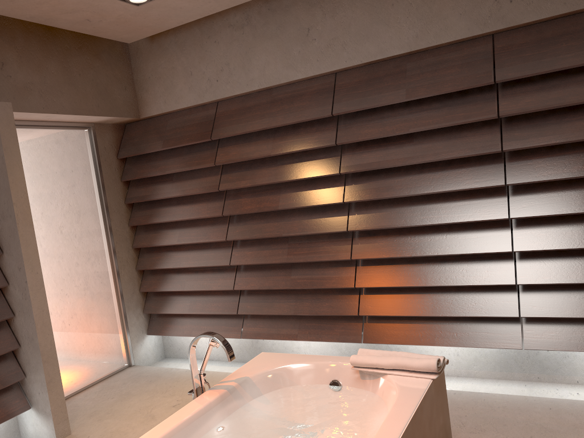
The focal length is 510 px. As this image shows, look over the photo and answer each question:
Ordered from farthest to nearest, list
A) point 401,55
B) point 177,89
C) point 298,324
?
1. point 177,89
2. point 298,324
3. point 401,55

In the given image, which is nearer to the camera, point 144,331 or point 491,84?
point 491,84

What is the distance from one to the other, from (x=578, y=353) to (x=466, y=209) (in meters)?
1.05

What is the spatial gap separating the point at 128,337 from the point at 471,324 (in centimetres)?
269

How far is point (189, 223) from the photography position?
4.04 meters

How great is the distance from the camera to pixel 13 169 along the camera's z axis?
2889 millimetres

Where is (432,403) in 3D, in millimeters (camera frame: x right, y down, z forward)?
(530, 699, 1916)

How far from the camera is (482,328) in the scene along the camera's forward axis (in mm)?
3037

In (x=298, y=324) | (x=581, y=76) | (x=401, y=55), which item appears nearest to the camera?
(x=581, y=76)

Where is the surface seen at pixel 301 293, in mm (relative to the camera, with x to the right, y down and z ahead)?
(71, 537, 3620)

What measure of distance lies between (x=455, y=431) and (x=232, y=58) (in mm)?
2766

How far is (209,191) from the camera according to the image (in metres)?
3.80

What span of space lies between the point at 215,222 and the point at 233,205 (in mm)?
255

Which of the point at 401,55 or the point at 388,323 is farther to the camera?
the point at 388,323

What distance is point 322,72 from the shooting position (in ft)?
10.9

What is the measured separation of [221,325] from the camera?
13.0 ft

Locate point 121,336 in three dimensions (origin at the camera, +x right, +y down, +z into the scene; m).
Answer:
(-1.39, 0.96, 4.13)

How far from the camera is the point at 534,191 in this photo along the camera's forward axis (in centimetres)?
282

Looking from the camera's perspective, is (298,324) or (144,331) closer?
(298,324)

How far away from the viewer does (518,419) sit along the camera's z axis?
253 centimetres

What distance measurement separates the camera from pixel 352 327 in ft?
11.3

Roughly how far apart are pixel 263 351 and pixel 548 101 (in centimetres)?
264

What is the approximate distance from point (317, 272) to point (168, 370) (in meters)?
1.47
